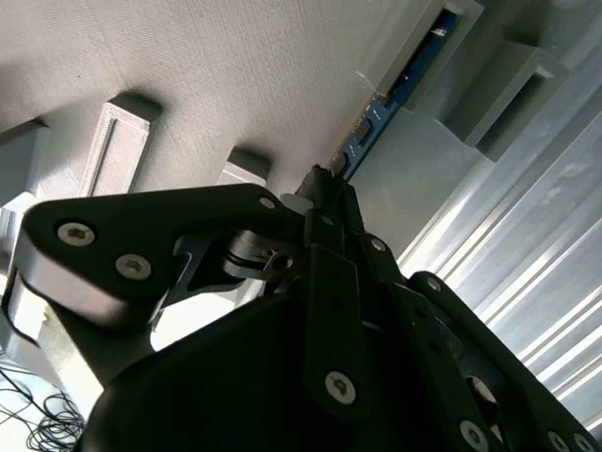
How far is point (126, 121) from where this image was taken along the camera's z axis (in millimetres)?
142

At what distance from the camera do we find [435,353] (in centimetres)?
8.5

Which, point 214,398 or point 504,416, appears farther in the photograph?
point 504,416

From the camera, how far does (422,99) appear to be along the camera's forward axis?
5.83 inches

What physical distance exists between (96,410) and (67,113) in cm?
13.5

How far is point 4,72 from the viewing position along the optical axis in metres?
0.14

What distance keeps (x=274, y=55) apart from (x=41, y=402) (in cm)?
169.2

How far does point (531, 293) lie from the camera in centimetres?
20.3

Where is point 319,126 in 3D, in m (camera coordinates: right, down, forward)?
(0.007, -0.039, 0.153)

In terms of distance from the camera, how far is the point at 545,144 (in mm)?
162

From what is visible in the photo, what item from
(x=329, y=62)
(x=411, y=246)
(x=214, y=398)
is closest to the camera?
(x=214, y=398)

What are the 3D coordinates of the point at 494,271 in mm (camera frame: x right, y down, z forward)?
(96, 23, 196)

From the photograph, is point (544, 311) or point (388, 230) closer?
point (388, 230)

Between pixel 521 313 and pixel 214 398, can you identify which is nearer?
pixel 214 398

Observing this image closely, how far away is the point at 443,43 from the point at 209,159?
0.312 ft

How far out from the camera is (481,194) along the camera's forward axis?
0.17 metres

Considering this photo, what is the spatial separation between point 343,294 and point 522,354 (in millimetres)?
190

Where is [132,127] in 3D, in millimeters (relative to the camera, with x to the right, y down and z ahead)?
(-62, -36, 143)

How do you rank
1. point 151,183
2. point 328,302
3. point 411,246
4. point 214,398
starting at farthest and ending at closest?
1. point 411,246
2. point 151,183
3. point 328,302
4. point 214,398

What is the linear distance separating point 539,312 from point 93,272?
219 mm

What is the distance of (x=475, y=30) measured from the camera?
13.6 centimetres

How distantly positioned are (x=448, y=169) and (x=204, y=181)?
10.1 cm

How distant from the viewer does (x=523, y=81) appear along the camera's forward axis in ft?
0.40
